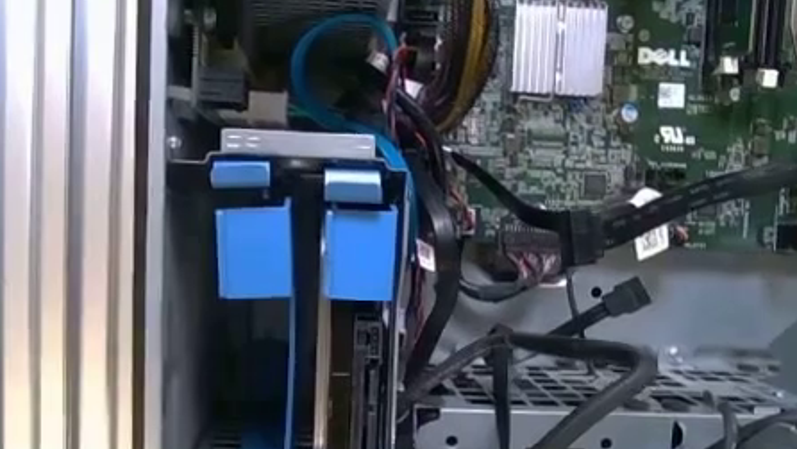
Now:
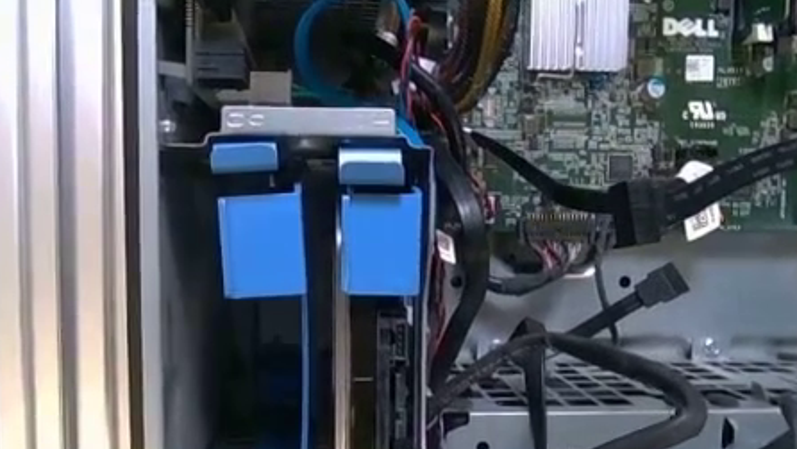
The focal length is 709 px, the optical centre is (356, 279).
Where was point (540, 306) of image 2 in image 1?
[515, 313]
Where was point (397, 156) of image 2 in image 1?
[376, 178]
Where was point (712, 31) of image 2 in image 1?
[684, 61]
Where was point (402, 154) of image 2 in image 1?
[381, 176]
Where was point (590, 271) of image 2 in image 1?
[563, 281]
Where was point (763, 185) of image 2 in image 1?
[728, 206]
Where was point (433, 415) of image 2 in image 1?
[405, 410]
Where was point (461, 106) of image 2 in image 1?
[443, 127]
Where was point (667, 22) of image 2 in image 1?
[642, 51]
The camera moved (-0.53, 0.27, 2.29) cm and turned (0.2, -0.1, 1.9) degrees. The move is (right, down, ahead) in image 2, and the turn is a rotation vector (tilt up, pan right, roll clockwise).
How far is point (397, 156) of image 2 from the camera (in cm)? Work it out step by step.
Match in image 1: (376, 178)
Lens distortion: small
Corrected for the turn = (376, 178) rotated by (-0.2, 0.1, -1.9) degrees = (374, 180)
Parallax in y = 180 - 156 = 24 px
Pixels from centre = 180 - 279 = -99 px
Depth = (focal length * move down - pixels from centre * move ahead) / parallax = (709 * 0.27 - (-99) * 2.29) / 24 = (191.43 - (-226.71)) / 24 = 418.14 / 24 = 17.4 cm
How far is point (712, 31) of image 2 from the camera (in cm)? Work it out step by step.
Match in image 1: (684, 61)
Lens distortion: small
Corrected for the turn = (684, 61) rotated by (-0.2, 0.1, -1.9) degrees = (678, 53)
Parallax in x = 678 - 712 = -34 px
Pixels from centre = 678 - 356 = 322 px
Depth = (focal length * move right - pixels from centre * move ahead) / parallax = (709 * (-0.53) - 322 * 2.29) / (-34) = (-375.77 - 737.38) / (-34) = -1113.15 / (-34) = 32.7 cm
